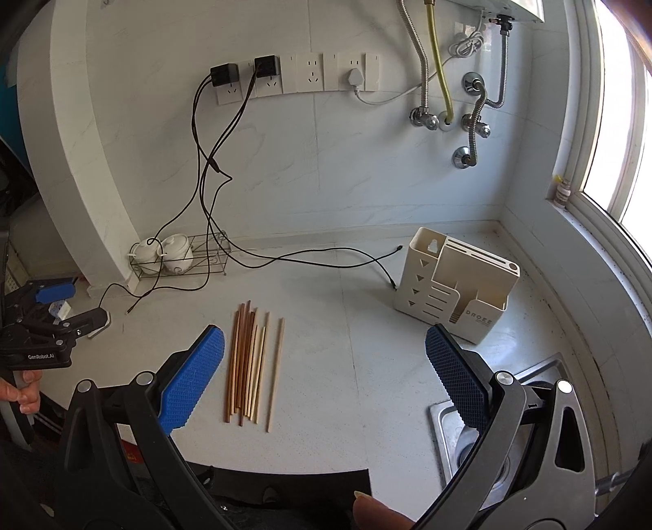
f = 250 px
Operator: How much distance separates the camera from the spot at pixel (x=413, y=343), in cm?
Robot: 44 centimetres.
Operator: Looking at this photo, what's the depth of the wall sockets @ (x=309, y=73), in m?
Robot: 0.40 metres.
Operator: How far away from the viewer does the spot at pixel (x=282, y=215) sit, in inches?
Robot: 25 inches.
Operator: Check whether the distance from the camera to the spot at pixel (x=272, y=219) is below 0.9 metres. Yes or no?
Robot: Yes.
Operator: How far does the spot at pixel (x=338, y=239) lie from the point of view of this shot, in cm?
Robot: 69 centimetres.
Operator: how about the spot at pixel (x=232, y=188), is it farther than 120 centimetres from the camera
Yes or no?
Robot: No.
